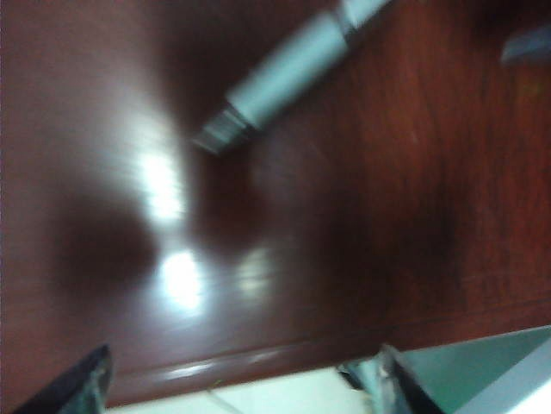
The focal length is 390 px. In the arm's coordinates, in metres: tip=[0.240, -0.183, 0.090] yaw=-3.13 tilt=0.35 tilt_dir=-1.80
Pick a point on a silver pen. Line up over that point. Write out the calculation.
Silver pen: pixel (322, 43)
Spot straight below the gripper: (245, 289)
Error right in the image ≈ 0.024 m
Error up in the image ≈ 0.086 m
Image right, in the arm's axes = (cos(yaw), sin(yaw)) = (cos(-3.13), sin(-3.13)) = (-1.000, -0.012)
Image up, in the arm's axes = (-sin(yaw), cos(yaw)) = (0.012, -1.000)
Move = error right · image right + error up · image up = 0.024 · (-1.000, -0.012) + 0.086 · (0.012, -1.000) = (-0.023, -0.086) m
New position = tip + move = (0.240, -0.183) + (-0.023, -0.086) = (0.217, -0.269) m
Distance to move = √((-0.023)² + (-0.086)²) = 0.089 m
Lined up already (within 0.02 m)? 0.089 ≥ 0.02, so no
